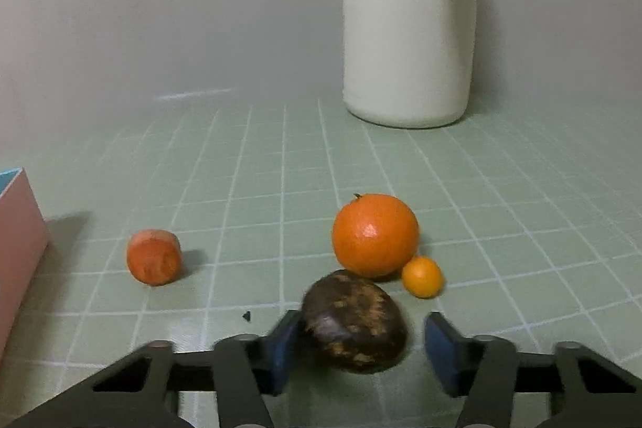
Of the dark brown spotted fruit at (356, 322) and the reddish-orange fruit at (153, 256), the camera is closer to the dark brown spotted fruit.
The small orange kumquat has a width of 0.7 inches.
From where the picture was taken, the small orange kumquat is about 7.1 inches away.
